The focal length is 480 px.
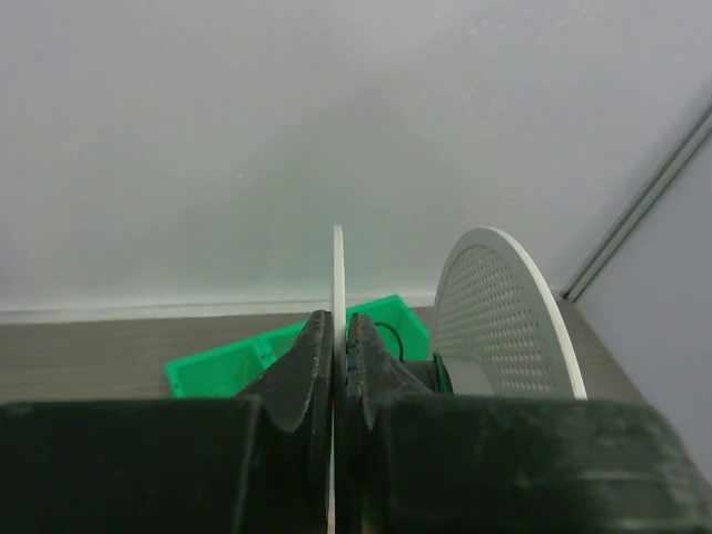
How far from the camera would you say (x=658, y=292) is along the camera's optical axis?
2.793 feet

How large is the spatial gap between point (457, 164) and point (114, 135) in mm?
459

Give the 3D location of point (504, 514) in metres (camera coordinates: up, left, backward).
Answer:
(-0.015, -0.009, -0.030)

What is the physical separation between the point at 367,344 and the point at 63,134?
55.8 centimetres

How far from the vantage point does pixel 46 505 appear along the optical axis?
2.9cm

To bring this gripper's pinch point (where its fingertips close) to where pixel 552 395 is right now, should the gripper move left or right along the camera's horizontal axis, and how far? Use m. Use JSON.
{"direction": "right", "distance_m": 0.062}

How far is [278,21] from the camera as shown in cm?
51.1

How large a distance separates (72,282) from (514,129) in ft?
2.20

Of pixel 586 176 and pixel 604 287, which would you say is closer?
pixel 586 176

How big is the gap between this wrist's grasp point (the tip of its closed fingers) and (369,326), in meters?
0.02

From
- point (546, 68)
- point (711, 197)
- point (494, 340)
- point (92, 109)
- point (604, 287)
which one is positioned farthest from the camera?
point (604, 287)

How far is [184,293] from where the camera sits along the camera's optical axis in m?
0.75

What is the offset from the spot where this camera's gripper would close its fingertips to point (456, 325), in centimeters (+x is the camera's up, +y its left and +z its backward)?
(-0.8, -5.2, -7.2)

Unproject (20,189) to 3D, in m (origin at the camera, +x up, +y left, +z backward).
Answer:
(0.093, 0.402, -0.562)

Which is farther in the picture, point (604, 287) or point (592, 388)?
point (604, 287)

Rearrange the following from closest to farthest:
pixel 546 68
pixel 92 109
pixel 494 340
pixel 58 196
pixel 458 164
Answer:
1. pixel 494 340
2. pixel 92 109
3. pixel 58 196
4. pixel 546 68
5. pixel 458 164

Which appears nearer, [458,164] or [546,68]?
[546,68]

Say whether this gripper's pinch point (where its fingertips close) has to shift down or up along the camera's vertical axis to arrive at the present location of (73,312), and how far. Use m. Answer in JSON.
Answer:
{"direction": "down", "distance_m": 0.047}

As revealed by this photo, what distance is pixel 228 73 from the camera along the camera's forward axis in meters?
0.54

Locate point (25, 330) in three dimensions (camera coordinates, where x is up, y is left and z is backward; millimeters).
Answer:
(-88, 454, -644)

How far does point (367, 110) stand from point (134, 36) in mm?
276

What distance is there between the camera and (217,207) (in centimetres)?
65.4

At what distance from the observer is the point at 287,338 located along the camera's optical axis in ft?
2.17

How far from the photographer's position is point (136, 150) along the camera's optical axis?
568 millimetres

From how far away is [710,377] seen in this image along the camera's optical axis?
769mm

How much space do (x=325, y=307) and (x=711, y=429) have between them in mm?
648

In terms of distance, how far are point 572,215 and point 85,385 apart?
32.10 inches
